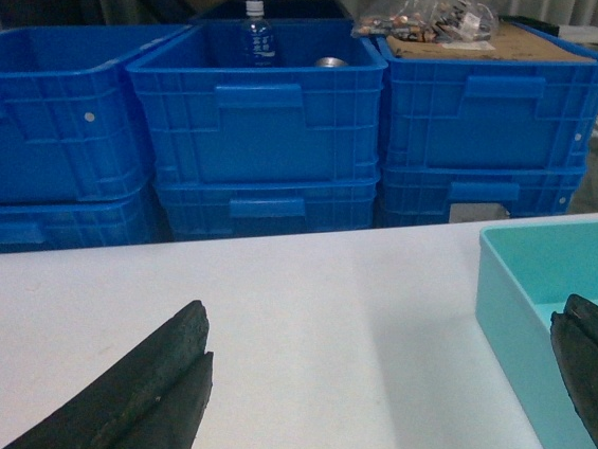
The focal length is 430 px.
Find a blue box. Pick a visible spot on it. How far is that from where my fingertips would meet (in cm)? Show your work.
Where the fingertips would meet: pixel (385, 306), depth ≈ 10.0 cm
Blue box: pixel (294, 120), depth ≈ 54.5 cm
Forward = object depth − fingertip depth = 54.5 − 10.0 = 44.5 cm
Right of the fingertips ≈ -7.7 cm
Down from the fingertips ≈ -13.8 cm
Total distance = √(forward² + right² + down²) = √(44.5² + (-7.7)² + (-13.8)²) = 47.2 cm
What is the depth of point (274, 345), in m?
0.412
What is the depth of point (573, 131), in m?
0.620
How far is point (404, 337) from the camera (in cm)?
42.0
